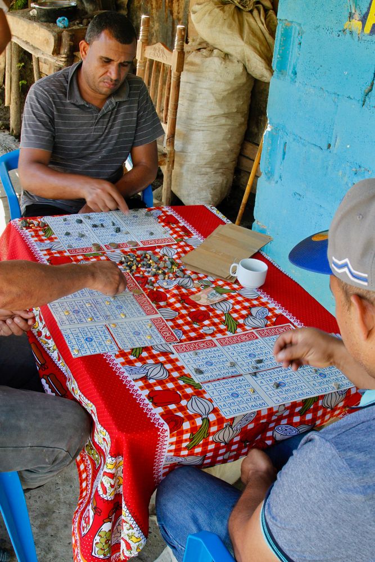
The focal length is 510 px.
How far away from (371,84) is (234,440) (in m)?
1.75

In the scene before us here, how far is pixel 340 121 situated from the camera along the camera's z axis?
8.25 feet

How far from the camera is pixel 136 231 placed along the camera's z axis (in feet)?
7.54

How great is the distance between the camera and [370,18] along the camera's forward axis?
7.41 feet

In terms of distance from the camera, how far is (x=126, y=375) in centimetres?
145

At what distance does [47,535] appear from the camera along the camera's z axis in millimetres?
2039

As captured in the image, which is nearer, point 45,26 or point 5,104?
point 45,26

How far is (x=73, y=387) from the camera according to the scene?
153 centimetres

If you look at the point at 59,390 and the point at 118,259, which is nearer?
the point at 59,390

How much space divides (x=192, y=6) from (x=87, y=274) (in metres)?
3.61

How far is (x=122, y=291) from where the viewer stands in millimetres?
1826

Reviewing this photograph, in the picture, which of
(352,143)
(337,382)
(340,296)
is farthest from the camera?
(352,143)

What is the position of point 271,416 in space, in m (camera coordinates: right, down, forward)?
(0.23, 0.38, 1.43)

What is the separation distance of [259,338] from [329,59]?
5.20 feet

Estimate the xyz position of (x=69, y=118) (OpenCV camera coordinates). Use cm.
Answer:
(-66, -90, 285)

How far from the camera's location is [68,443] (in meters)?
1.55

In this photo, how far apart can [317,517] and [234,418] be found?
0.47m

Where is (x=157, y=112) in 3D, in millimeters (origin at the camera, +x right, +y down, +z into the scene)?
(-278, -1575, 4781)

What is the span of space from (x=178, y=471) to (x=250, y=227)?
3.44 metres

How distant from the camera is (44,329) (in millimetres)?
1716

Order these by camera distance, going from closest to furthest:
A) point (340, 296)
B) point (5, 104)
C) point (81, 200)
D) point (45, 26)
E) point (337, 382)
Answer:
1. point (340, 296)
2. point (337, 382)
3. point (81, 200)
4. point (45, 26)
5. point (5, 104)

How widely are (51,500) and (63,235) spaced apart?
1.13 meters
